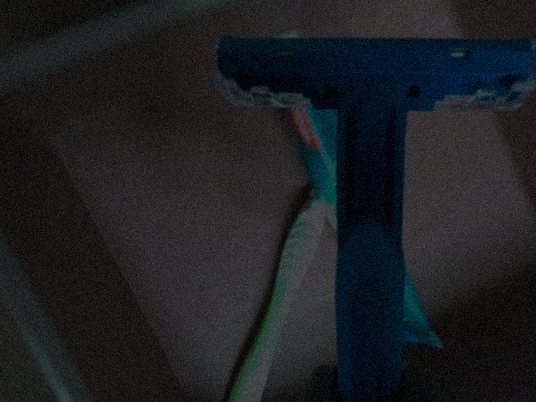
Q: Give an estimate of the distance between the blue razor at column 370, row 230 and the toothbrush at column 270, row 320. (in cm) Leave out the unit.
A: 16.3
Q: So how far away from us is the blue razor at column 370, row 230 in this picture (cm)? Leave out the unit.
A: 7.1
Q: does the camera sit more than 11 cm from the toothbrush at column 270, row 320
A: Yes.
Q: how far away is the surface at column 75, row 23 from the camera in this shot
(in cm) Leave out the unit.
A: 22.2
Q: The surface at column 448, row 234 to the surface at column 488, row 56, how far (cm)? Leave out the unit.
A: 17.8
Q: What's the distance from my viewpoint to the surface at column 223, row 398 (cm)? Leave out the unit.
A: 22.7
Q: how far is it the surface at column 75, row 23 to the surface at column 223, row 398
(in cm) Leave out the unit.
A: 17.2
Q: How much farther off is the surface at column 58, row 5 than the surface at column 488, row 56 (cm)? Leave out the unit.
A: 15.4
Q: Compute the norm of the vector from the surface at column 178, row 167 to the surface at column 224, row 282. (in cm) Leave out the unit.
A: 5.4
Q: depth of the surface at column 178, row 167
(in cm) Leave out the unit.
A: 22.4
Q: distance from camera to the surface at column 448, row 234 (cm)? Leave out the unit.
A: 23.2
